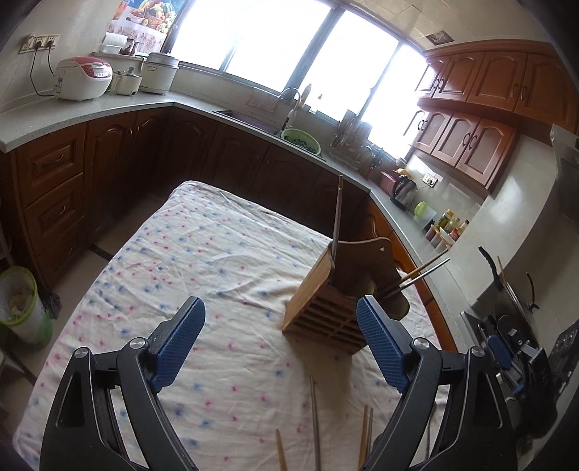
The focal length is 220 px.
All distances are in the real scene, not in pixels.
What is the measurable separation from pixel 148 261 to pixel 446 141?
170.5 cm

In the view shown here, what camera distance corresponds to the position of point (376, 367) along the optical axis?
33.4 centimetres

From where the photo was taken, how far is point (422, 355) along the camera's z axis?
6.2 cm

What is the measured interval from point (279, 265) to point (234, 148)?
1.093 m

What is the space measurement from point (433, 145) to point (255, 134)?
1.246 m

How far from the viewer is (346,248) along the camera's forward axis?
12.07 inches

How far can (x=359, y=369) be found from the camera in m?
0.319

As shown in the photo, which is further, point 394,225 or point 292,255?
point 394,225

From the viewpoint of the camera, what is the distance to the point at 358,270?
316 millimetres

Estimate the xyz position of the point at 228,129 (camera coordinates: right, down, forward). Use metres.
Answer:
(-0.309, -0.666, 1.235)

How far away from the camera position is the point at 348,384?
0.286m

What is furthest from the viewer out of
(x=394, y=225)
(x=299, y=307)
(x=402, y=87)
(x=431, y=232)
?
(x=402, y=87)

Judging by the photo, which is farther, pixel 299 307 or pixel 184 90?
pixel 184 90

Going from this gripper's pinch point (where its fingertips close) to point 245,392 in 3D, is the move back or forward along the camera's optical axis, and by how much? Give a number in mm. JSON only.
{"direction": "forward", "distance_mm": 93}

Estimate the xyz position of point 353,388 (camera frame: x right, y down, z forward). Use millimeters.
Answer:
(120, 241, 284)

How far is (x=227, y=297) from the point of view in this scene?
0.331 metres

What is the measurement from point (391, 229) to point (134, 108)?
56.81 inches

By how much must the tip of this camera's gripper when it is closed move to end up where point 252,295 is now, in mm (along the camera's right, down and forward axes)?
(-43, 59, 226)

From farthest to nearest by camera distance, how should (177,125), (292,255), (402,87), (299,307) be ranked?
(402,87) > (177,125) > (292,255) > (299,307)

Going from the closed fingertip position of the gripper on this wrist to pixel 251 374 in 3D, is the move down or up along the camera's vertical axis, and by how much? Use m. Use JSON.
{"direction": "down", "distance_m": 0.141}

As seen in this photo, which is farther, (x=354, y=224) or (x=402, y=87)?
(x=402, y=87)

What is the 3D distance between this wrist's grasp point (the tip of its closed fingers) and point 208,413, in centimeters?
18.7

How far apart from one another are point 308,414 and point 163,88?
1801mm

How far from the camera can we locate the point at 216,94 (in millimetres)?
1581

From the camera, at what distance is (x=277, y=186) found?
1.432 meters

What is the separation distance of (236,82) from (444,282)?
1.989m

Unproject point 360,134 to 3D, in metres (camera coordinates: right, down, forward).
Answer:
(0.659, -0.832, 1.575)
